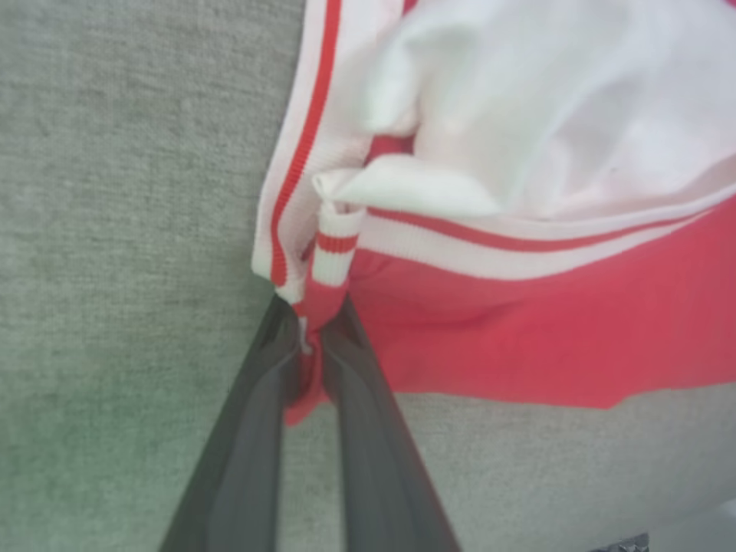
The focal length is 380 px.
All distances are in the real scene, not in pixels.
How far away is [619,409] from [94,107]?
199mm

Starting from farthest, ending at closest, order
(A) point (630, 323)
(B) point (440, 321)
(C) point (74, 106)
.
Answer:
(A) point (630, 323) → (B) point (440, 321) → (C) point (74, 106)

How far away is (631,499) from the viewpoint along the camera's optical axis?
0.190 m

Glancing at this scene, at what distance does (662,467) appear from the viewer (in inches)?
7.58

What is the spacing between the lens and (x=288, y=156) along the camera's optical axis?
82 mm

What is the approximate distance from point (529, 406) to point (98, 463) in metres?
0.134

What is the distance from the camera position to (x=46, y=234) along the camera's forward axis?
2.74 inches

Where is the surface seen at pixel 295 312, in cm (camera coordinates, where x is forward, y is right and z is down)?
(8.7, -1.7, 0.8)

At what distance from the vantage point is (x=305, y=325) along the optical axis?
0.086 m

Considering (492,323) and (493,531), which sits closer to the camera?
(492,323)

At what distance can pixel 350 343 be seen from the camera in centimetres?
7.9

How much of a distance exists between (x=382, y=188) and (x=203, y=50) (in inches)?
1.89

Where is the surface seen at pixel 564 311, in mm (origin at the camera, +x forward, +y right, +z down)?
(127, 62, 11)

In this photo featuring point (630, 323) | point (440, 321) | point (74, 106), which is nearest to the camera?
point (74, 106)

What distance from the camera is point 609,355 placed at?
144 millimetres

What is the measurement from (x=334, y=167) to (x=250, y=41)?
33 millimetres

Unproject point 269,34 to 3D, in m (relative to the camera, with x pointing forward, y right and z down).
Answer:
(0.079, -0.022, -0.053)

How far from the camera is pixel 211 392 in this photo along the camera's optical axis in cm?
9.2

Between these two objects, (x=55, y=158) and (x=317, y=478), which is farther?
(x=317, y=478)

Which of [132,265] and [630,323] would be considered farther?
[630,323]

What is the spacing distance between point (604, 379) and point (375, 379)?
0.115 meters

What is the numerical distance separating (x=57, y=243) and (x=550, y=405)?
0.158 metres

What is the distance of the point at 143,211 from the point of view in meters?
0.076
